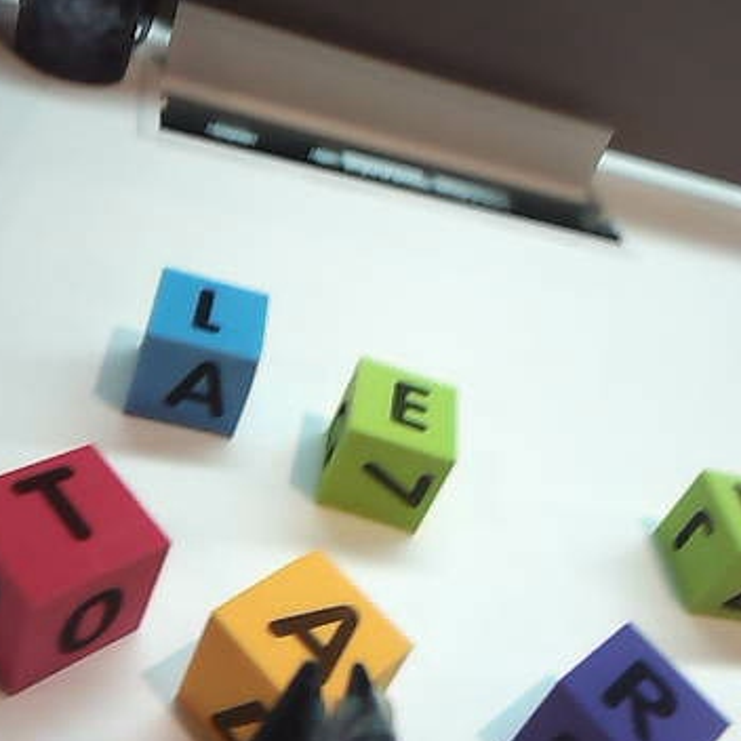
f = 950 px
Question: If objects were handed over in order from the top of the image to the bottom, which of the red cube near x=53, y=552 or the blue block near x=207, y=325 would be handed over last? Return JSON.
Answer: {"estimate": "the red cube"}

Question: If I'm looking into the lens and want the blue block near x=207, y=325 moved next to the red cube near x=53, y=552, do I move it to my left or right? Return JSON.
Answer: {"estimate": "right"}

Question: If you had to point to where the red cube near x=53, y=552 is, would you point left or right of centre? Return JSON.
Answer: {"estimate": "left"}

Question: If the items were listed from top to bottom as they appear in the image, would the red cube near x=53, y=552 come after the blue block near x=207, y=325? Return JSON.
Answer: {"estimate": "yes"}

